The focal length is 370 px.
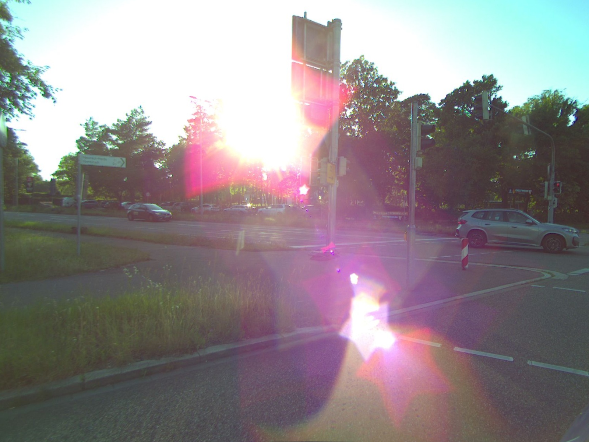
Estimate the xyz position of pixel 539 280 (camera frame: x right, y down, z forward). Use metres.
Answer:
(5.41, 1.27, 7.82)

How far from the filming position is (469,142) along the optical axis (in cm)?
3917

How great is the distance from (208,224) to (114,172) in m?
36.9

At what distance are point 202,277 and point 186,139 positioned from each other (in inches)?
2761

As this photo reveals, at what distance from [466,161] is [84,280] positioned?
37.6 meters

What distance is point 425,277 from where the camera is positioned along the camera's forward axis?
7976 millimetres

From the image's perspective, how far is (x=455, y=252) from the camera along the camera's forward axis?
12.7m

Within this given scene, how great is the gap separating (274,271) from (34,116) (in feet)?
46.9

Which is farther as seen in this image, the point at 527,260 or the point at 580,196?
the point at 580,196

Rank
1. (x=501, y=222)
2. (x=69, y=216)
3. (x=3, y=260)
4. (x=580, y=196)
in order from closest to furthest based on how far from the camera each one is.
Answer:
(x=3, y=260) → (x=501, y=222) → (x=69, y=216) → (x=580, y=196)

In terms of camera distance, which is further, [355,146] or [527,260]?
[355,146]

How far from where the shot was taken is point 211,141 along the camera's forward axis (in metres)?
65.4

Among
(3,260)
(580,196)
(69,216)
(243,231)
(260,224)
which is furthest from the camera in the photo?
(580,196)

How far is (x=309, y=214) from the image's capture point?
46648 mm

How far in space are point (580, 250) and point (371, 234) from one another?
31.1 ft

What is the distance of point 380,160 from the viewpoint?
40221 millimetres

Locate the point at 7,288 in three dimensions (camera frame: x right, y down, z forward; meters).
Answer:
(-4.63, 1.05, 6.14)

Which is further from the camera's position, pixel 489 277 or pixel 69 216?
pixel 69 216

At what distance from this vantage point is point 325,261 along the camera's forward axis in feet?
33.4

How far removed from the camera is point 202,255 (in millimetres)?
10986

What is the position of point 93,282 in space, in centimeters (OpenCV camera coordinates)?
(-358, 106, 672)

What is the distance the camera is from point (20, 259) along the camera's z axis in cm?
748

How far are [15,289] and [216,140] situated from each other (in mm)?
62757
